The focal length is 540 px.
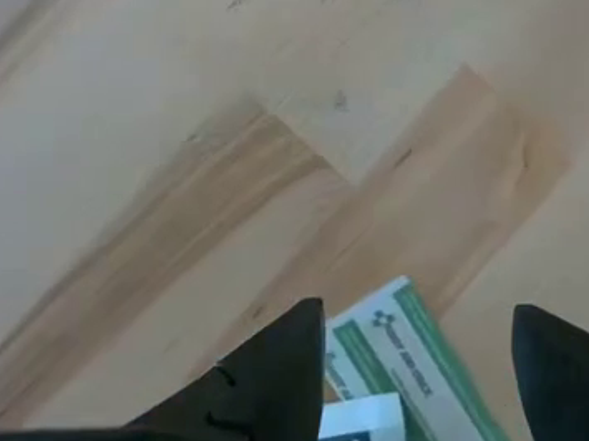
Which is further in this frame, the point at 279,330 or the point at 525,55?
the point at 525,55

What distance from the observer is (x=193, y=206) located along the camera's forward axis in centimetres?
15.5

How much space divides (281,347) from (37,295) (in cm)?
9.9

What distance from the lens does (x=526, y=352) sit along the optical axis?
3.62 inches

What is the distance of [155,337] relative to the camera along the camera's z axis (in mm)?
155

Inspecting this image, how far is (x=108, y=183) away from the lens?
6.18 inches

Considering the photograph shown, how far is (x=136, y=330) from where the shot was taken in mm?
155

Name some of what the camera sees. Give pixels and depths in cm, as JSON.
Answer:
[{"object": "green-striped strip", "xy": [412, 368], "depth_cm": 14.8}]

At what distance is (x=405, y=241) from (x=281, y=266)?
0.04m

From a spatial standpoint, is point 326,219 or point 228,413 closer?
point 228,413

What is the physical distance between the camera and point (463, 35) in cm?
15.1

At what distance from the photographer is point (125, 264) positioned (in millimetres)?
156

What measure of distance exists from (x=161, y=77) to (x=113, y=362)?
0.262ft

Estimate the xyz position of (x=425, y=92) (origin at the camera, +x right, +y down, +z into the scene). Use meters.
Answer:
(0.038, -0.037, 0.151)

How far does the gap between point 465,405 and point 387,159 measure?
2.90 inches

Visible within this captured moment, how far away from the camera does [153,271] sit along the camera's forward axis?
155mm

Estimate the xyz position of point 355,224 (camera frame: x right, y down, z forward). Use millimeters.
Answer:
(18, 1, 151)
